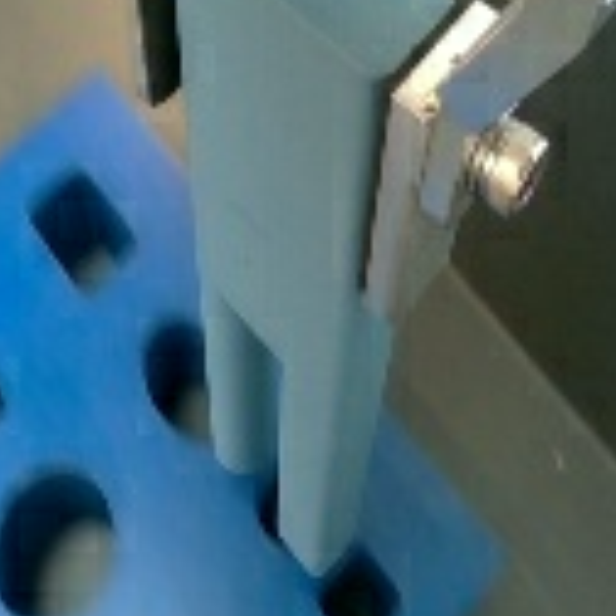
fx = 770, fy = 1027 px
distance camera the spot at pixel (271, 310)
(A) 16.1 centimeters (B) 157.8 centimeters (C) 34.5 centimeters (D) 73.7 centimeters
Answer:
(A) 16.1 centimeters
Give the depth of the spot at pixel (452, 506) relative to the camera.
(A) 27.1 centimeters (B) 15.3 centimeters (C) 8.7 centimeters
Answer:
(A) 27.1 centimeters
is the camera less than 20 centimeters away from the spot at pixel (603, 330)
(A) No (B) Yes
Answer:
(A) No
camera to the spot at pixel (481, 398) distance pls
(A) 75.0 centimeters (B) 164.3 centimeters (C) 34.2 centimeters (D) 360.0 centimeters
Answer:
(C) 34.2 centimeters
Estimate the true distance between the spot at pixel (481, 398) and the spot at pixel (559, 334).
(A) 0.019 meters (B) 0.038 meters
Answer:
(B) 0.038 meters
